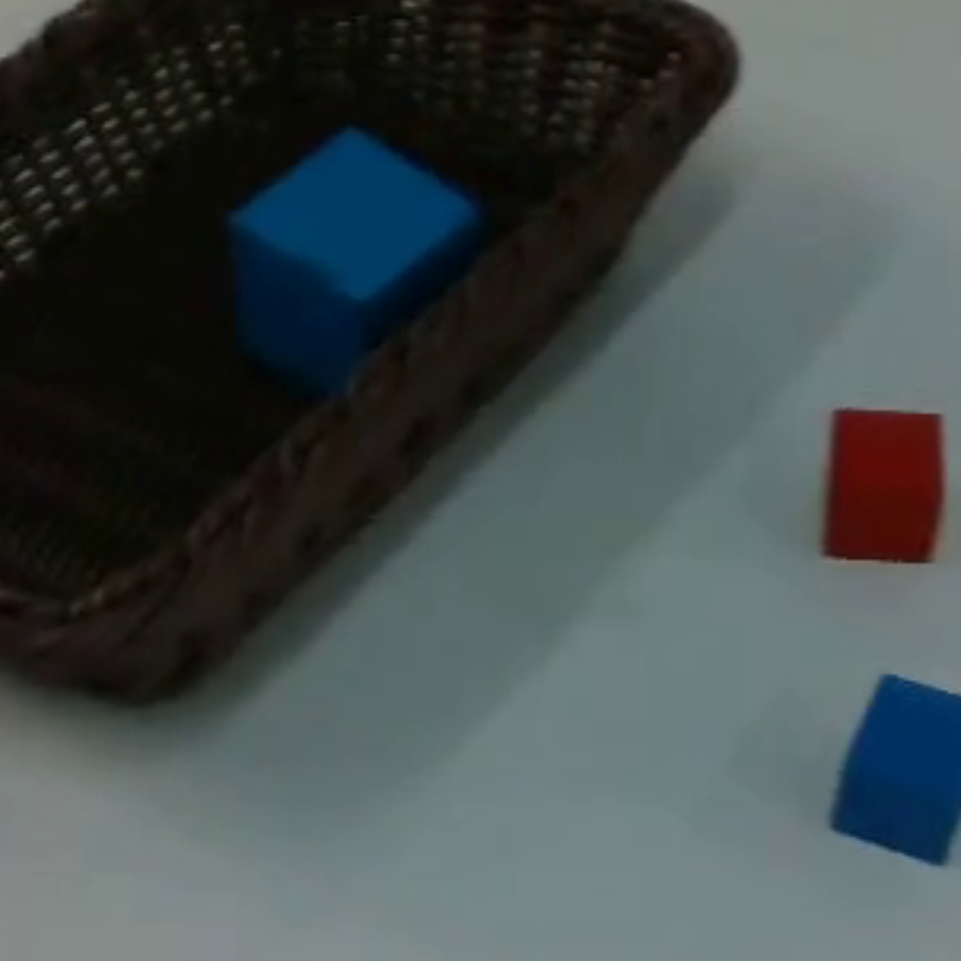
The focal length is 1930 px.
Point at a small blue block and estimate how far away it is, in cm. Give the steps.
Position in the image: (924, 739)
Endpoints: (882, 845), (941, 690)
Size in pixels = √((941 − 882)² + (845 − 690)²) = 166 px
Real size ≈ 3.9 cm
Distance from the camera = focal length × real size ÷ size in pixels = 1930 × 3.9 ÷ 166 = 45.3 cm
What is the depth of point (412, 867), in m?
0.464
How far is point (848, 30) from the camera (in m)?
0.685
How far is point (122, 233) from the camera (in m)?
0.613
